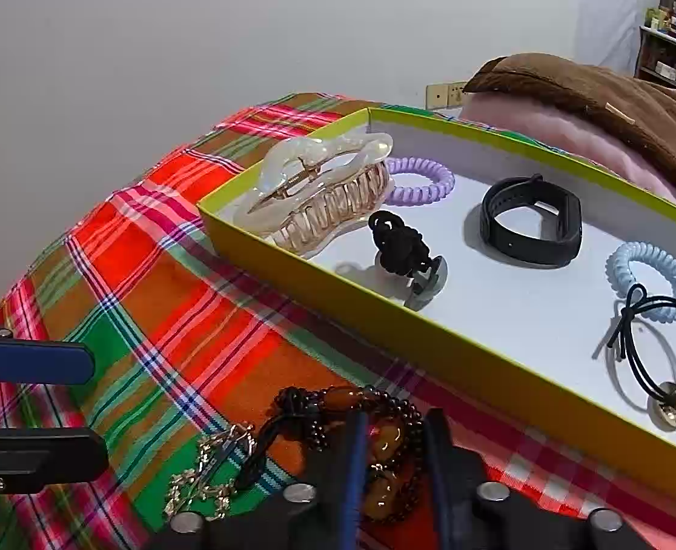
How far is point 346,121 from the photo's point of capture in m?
0.247

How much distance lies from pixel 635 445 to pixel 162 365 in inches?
7.36

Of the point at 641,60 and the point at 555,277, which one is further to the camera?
the point at 641,60

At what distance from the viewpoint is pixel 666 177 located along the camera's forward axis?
10.57 inches

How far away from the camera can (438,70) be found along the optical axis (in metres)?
1.044

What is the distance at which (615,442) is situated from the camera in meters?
0.081

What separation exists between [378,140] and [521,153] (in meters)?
0.093

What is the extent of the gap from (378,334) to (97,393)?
5.42 inches

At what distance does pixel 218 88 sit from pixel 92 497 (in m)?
0.924

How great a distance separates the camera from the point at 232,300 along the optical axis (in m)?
0.176

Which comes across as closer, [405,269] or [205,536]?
[205,536]

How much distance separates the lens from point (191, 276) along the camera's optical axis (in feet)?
0.633

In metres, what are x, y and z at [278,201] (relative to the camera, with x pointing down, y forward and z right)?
(-0.034, 0.170, -0.028)

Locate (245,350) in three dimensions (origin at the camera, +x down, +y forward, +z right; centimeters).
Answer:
(3.1, 15.3, -4.0)

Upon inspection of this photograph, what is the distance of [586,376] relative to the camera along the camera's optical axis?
0.118 meters

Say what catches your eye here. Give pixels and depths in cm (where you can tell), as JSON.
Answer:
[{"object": "plaid cloth", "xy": [165, 315], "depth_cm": 17.7}, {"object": "round charm", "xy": [661, 358], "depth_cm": 11.5}, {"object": "black knotted hair tie", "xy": [404, 251]}, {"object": "yellow-green box", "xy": [516, 376], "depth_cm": 9.6}]

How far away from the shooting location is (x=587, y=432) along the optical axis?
0.088 meters

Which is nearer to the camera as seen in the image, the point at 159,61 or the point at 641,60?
the point at 159,61
